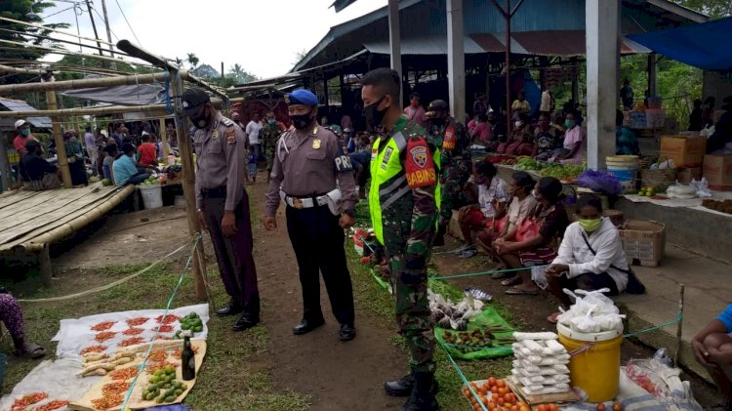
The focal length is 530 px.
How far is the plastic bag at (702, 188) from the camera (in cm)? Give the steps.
Endpoints: (693, 178), (707, 197)
Physical span ≈ 27.9 cm
Span in the image = sqrt((707 - 693)^2 + (197 - 178)^2) = 24 px
Distance from the camera = focal length * physical span / span in the image = 530 * 27.9 / 24 = 616.1 cm
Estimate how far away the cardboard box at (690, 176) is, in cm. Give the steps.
Endpoints: (676, 176), (702, 174)
Physical span ≈ 33.6 cm
Span in the image = sqrt((702 - 676)^2 + (176 - 174)^2) = 26 px
Distance from the camera = focal length * physical span / span in the image = 530 * 33.6 / 26 = 684.9 cm
